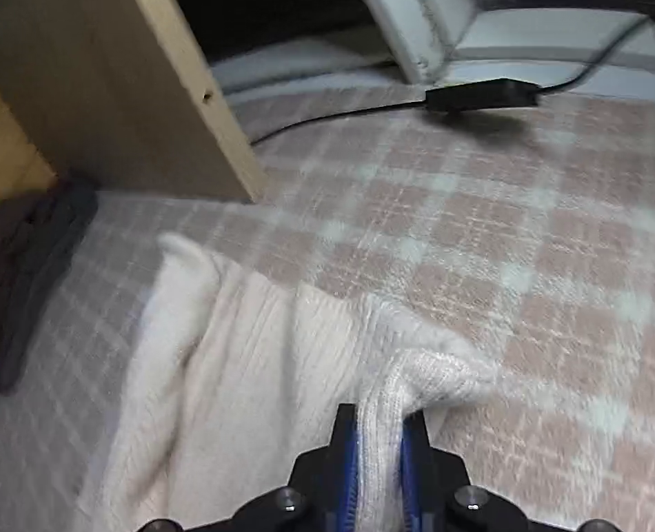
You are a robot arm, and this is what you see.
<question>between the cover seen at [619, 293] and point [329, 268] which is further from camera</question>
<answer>point [329, 268]</answer>
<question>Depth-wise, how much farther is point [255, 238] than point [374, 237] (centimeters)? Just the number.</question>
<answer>4.7</answer>
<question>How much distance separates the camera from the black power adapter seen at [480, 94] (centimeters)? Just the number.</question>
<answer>18.3</answer>
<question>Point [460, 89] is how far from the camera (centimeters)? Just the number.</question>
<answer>19.3</answer>
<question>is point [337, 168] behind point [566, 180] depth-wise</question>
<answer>yes</answer>
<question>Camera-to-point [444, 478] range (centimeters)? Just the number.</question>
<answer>8.3</answer>
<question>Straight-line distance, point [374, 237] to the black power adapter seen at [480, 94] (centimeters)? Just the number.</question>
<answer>8.7</answer>
